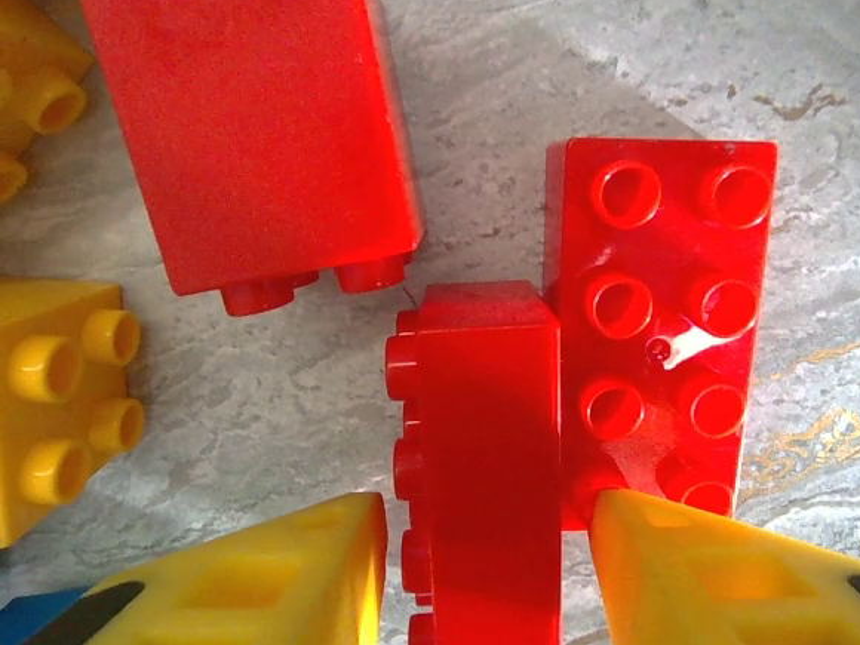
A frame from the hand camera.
1. Suppose the bigger red block at column 245, row 110 leans over sideways onto the flat red brick at column 667, row 318. Which side of the bigger red block at column 245, row 110 should be propped, right or left, camera's view?
right
2. If someone viewed this photo upside down, would the bigger red block at column 245, row 110 look lower than the flat red brick at column 667, row 318 to them?
yes
